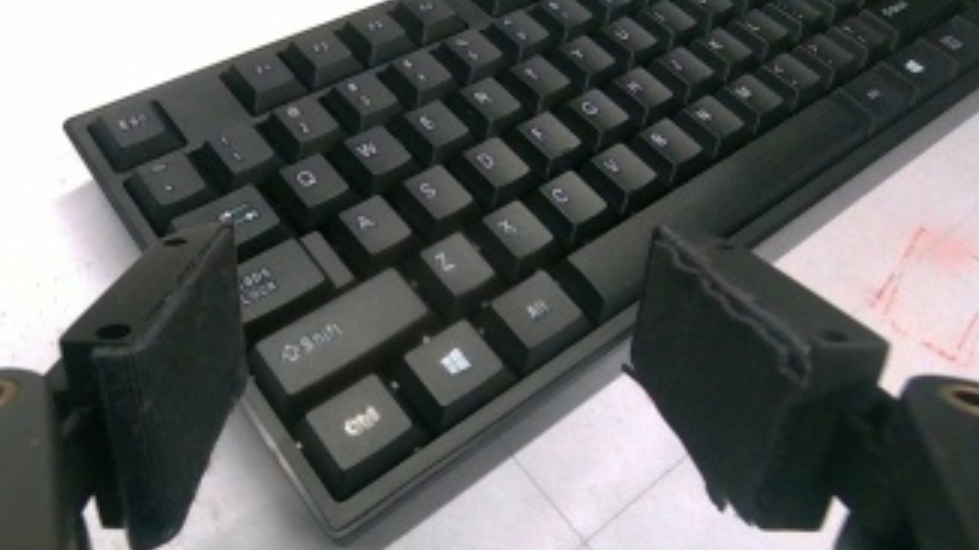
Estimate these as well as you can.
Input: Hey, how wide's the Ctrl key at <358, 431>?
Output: I'd estimate 20mm.
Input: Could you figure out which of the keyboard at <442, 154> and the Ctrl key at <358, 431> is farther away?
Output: the keyboard
